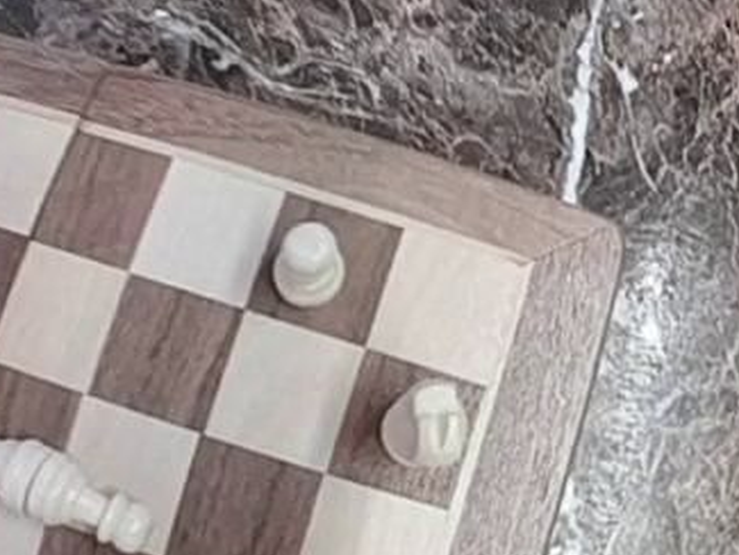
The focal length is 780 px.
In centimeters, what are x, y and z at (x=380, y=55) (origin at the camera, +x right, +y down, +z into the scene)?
(0.3, -6.7, 22.9)

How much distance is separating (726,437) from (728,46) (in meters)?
0.132

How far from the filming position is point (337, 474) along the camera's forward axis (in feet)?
0.572

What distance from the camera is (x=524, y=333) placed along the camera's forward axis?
0.607 ft

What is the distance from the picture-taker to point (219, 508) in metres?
0.171

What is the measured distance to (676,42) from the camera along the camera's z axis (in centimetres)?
23.8

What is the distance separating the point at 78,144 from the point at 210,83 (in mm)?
50

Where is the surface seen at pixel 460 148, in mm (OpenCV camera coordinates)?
(26, -37, 223)

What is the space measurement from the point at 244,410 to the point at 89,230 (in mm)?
59

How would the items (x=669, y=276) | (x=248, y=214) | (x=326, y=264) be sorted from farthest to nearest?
(x=669, y=276)
(x=248, y=214)
(x=326, y=264)

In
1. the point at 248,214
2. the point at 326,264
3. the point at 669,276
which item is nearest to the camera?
the point at 326,264

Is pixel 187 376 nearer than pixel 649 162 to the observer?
Yes

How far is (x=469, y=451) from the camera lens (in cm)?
17.8

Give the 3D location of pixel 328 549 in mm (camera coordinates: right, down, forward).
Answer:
(-10, 61, 170)

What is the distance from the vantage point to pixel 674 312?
0.215 m

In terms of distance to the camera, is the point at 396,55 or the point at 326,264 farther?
the point at 396,55

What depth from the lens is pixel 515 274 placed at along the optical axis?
0.618 feet

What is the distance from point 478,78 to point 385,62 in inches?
1.11

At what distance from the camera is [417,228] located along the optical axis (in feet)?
0.621

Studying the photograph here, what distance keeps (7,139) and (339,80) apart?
0.314 ft

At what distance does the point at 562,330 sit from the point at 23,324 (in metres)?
0.131

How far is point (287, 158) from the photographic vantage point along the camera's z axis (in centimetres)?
19.2

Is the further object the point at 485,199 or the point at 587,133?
the point at 587,133
